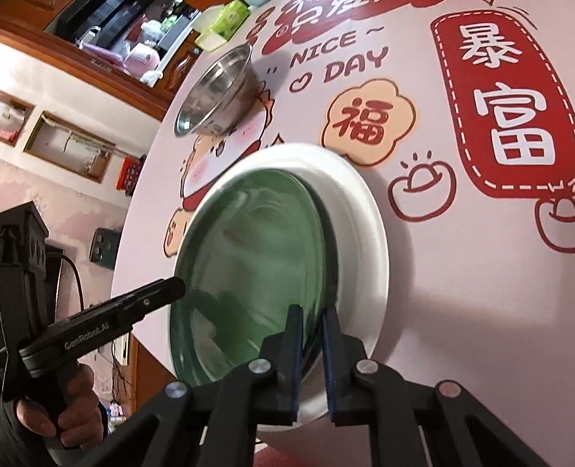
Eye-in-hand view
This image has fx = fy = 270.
Question: Estimate the camera's range to the white plate at pixel (x=363, y=226). I need it in m. Format: JSON
Answer: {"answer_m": 0.147}

Question: how far between the white plate at pixel (x=363, y=226) and the spot at pixel (x=266, y=350)
I need it in m. Format: JSON
Answer: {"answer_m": 0.090}

Question: Estimate the distance between the camera and the spot at pixel (x=266, y=350). I need it in m. Format: JSON
Answer: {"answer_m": 0.088}

Question: Quick one: depth of the spot at pixel (x=124, y=380) (m)? Format: JSON
Answer: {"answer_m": 1.230}

Question: I want to know how far the spot at pixel (x=179, y=198) is from the camera. I need it in m. Format: JSON
Answer: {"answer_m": 0.366}

